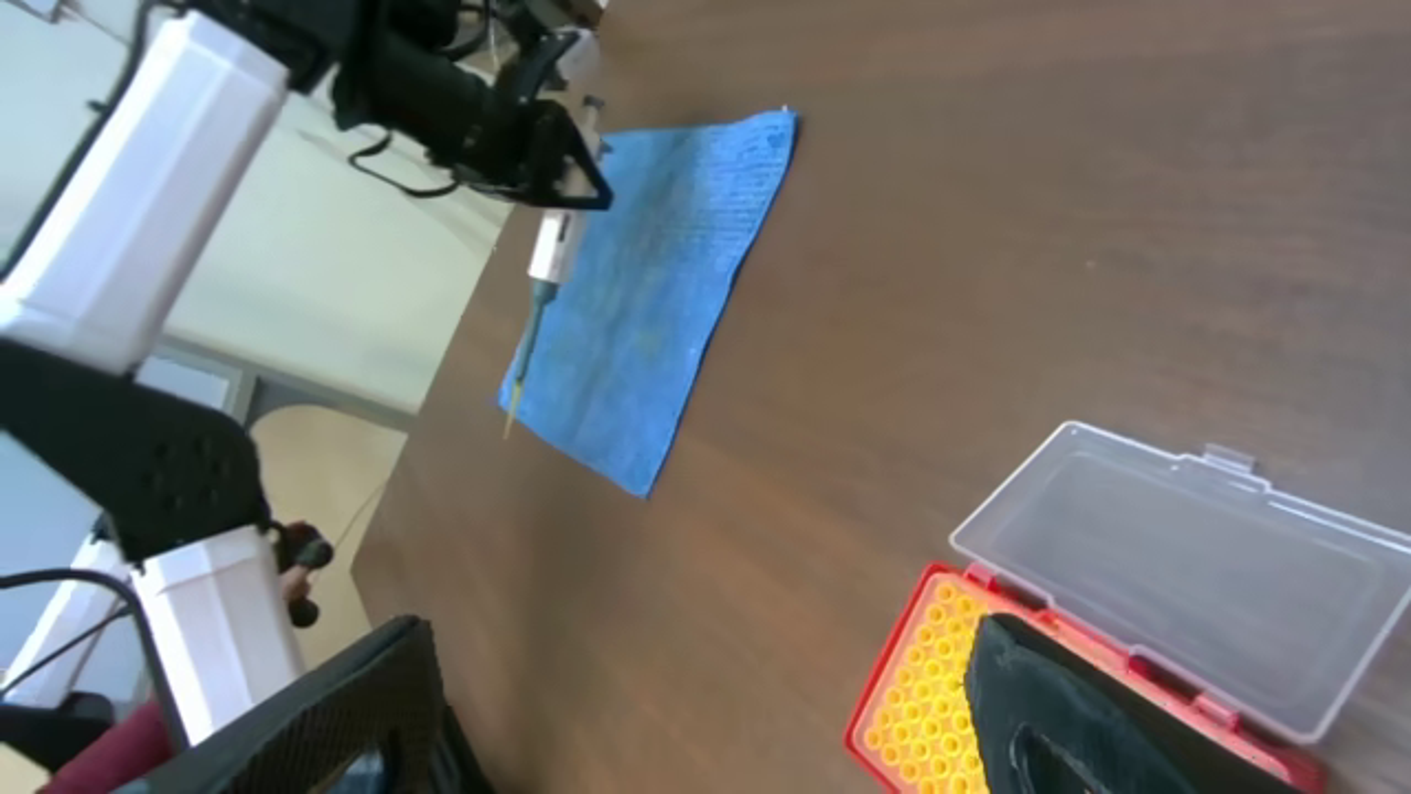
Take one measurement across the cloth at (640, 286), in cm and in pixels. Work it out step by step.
True size ≈ 30.7 cm
Opposite edges: (570, 455), (708, 126)
Size in pixels = √((708 − 570)² + (455 − 126)²) = 357 px
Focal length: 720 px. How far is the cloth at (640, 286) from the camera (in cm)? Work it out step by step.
Depth = focal length × true size ÷ size in pixels = 720 × 30.7 ÷ 357 = 61.9 cm
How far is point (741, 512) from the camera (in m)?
0.452
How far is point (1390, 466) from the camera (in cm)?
24.2
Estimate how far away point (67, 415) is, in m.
0.325
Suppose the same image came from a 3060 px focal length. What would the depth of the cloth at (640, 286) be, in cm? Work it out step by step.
Depth = focal length × true size ÷ size in pixels = 3060 × 30.7 ÷ 357 = 263.1 cm
